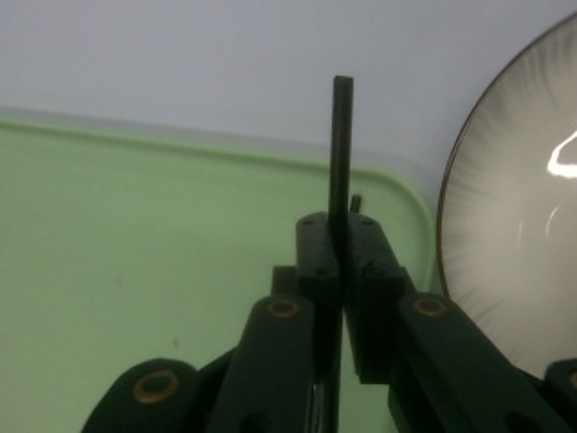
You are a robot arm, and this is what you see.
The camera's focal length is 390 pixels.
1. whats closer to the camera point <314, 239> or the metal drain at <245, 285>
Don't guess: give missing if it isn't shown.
missing
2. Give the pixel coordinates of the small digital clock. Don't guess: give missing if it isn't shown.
missing
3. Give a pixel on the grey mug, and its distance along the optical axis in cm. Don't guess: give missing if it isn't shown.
missing
